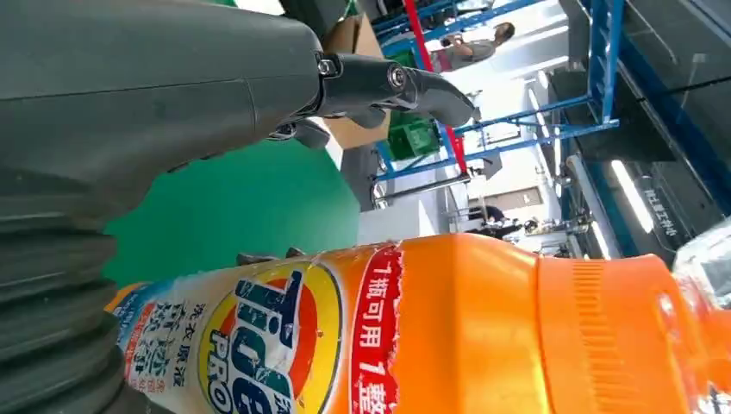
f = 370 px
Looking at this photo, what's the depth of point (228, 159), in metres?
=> 0.495 m
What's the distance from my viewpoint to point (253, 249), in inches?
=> 20.0 in
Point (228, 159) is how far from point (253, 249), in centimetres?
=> 12.7 cm
